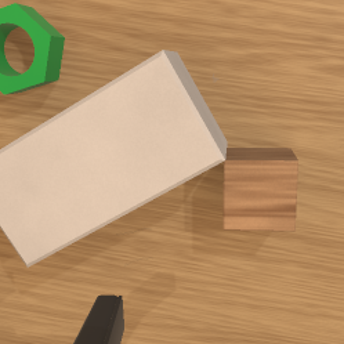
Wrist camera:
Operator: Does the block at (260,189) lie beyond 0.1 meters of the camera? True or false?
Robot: true
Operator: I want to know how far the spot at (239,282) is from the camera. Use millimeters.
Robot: 230
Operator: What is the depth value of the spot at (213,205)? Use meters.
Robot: 0.223
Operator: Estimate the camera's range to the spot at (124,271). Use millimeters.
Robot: 236
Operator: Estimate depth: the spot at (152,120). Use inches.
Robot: 6.8
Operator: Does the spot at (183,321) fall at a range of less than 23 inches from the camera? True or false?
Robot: true
